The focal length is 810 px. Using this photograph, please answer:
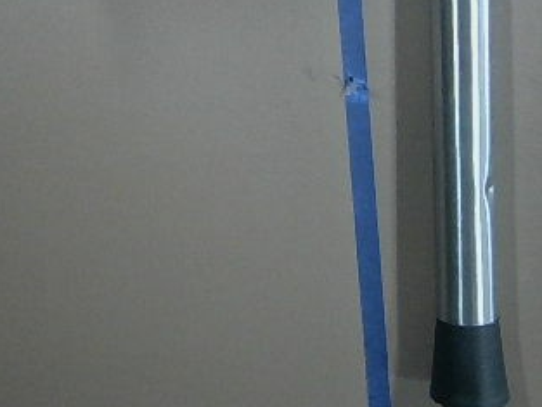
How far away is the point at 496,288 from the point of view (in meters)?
0.35

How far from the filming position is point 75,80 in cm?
32.9

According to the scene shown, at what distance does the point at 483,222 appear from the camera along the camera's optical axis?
0.33m

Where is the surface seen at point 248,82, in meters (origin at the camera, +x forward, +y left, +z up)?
(0.333, 0.009, 0.051)

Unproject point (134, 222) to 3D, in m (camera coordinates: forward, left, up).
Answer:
(0.342, 0.058, -0.008)

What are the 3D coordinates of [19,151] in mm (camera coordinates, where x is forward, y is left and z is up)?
(334, 105, 22)

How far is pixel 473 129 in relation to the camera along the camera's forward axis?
1.065ft

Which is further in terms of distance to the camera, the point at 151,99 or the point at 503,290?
the point at 503,290

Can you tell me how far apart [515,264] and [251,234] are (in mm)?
113

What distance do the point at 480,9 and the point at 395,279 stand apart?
0.12 meters

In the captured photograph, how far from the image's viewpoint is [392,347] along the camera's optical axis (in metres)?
0.36

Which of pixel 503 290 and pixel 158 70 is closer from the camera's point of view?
pixel 158 70

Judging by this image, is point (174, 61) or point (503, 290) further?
point (503, 290)

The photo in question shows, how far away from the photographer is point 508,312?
0.36 meters

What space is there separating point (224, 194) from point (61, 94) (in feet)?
0.26

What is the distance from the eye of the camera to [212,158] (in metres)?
0.34

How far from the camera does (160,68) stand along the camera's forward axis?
0.33 metres

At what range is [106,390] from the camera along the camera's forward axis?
13.97 inches

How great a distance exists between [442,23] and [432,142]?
51 mm

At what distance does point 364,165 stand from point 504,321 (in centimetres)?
9.2

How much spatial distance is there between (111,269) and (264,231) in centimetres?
6.7
